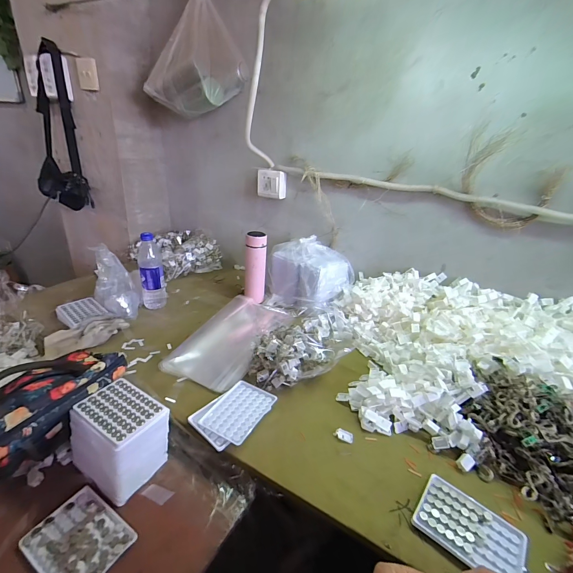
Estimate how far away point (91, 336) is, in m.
0.723
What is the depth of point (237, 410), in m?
0.582
